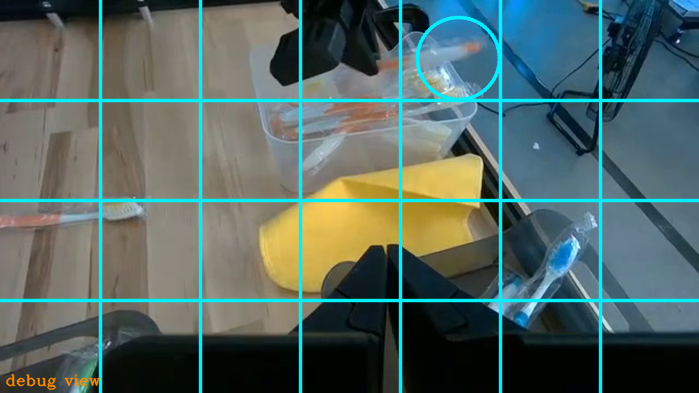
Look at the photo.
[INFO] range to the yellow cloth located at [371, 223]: 325 mm.
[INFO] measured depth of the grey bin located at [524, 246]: 296 mm.
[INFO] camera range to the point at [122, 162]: 350 mm.
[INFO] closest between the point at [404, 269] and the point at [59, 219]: The point at [404, 269].
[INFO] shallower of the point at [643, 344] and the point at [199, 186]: The point at [643, 344].
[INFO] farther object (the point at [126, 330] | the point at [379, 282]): The point at [126, 330].
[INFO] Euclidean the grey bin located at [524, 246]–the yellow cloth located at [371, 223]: 132 mm.
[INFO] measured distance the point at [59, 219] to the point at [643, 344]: 399 mm.
